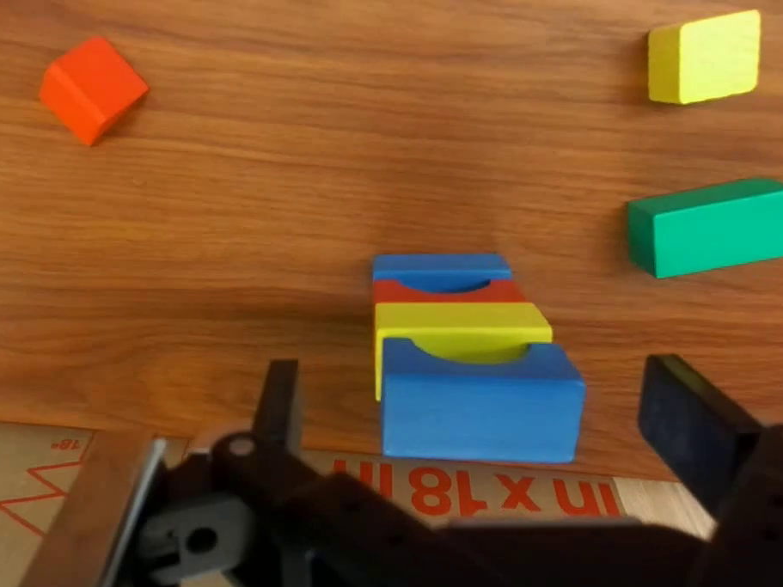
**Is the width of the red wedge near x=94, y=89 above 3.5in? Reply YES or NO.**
NO

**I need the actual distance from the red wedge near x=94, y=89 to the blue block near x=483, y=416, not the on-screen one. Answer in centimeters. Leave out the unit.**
20.3

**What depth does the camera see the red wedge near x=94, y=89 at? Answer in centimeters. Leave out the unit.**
25.8

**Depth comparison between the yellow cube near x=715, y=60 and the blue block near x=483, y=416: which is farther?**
yellow cube

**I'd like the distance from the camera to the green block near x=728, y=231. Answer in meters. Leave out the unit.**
0.262

